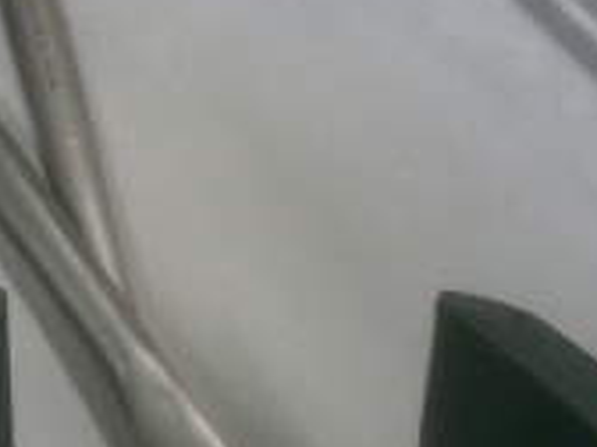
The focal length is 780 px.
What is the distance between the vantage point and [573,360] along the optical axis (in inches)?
3.37

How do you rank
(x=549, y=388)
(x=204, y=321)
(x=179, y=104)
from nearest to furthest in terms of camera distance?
(x=549, y=388), (x=204, y=321), (x=179, y=104)

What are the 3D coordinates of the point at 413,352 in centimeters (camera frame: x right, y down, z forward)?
(2.1, 2.5, 15.1)

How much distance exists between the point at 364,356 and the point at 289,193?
37 mm

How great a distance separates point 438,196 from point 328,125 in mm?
27

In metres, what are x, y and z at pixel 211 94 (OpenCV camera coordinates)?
(-0.019, -0.028, 0.170)

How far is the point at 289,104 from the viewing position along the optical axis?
172 mm

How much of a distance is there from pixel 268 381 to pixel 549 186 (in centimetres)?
7.3

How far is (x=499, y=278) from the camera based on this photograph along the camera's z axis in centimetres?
16.1

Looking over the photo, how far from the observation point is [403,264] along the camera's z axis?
0.16m

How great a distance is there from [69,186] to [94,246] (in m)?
0.01

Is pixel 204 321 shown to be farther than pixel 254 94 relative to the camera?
No

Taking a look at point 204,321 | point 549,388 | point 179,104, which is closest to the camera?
point 549,388

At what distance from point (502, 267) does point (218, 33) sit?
0.259 ft

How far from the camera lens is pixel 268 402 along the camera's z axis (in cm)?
14.2

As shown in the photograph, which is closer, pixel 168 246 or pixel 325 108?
pixel 168 246

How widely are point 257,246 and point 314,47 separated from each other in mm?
51

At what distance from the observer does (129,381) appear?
132mm

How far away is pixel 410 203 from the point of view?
165 millimetres

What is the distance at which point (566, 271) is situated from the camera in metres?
0.16

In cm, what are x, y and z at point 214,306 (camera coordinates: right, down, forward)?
(-1.6, 1.6, 14.9)

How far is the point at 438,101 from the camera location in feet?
0.58
